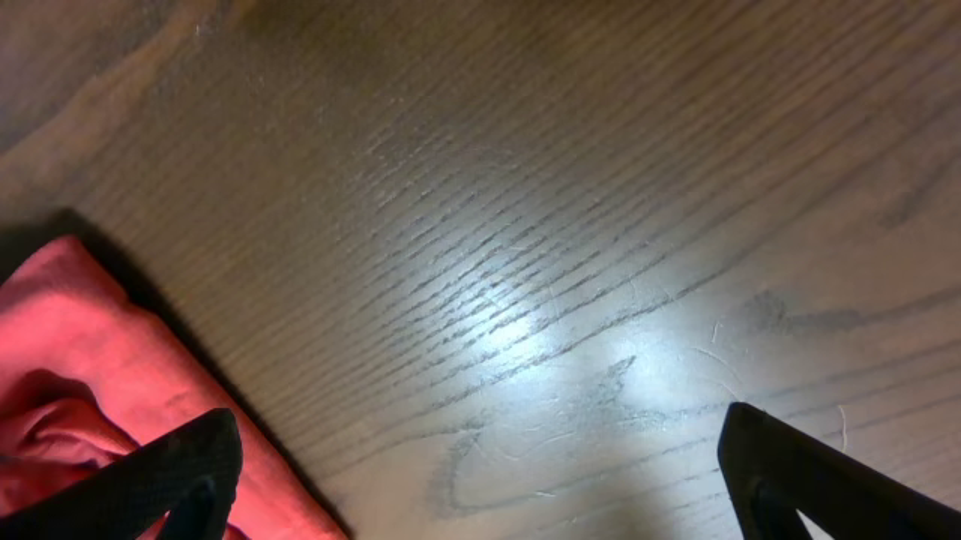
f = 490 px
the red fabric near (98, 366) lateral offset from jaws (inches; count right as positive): -6.5
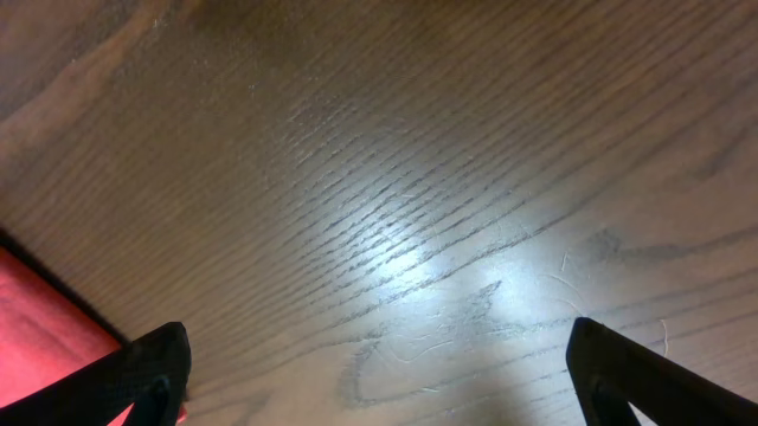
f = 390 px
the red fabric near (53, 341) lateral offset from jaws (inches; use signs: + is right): -7.4
